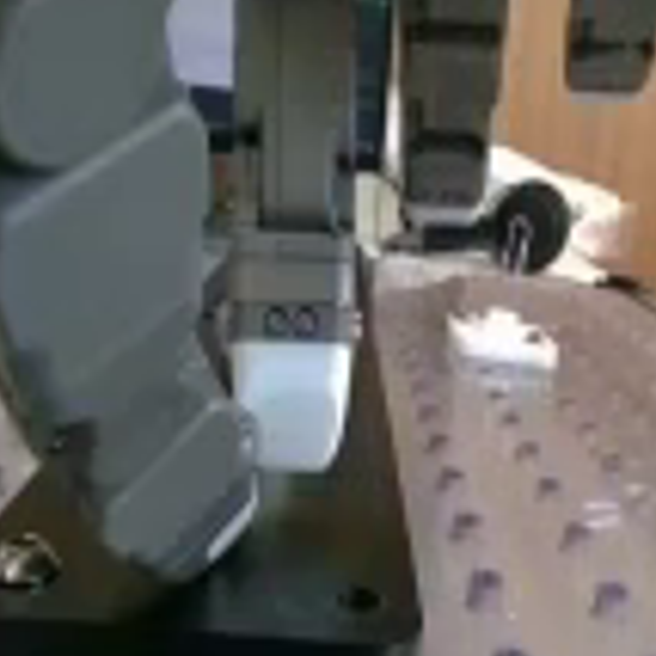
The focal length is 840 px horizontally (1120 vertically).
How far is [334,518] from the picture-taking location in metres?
0.154

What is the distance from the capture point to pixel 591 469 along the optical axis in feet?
0.713

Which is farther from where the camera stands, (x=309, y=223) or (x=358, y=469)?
(x=358, y=469)

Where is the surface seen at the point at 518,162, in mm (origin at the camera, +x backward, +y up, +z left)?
(-1247, 187, -285)

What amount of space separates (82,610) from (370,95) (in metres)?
1.075

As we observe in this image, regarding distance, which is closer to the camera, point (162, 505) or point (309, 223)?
point (162, 505)

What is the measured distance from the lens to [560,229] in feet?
3.713

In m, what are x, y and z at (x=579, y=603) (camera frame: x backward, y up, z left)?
(-0.151, -0.039, -0.047)

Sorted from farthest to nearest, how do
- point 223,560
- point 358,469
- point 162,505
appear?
point 358,469 → point 223,560 → point 162,505

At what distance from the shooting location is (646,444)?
24.4cm

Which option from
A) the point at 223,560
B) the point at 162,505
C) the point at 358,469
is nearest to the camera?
the point at 162,505

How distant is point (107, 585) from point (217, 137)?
3.586 ft

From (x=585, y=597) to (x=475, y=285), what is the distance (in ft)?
1.141

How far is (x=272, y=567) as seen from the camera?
136mm

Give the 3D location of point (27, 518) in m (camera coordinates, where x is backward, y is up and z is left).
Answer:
(-0.143, -0.024, 0.049)

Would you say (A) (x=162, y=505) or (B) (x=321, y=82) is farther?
(B) (x=321, y=82)

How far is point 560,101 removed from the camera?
2.670 m

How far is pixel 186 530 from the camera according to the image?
0.113m

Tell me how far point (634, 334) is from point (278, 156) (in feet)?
1.033

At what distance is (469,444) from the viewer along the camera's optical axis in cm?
22.8

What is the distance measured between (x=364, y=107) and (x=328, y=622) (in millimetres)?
1069

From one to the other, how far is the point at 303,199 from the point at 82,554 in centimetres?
5.5

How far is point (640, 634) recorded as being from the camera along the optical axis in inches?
5.59
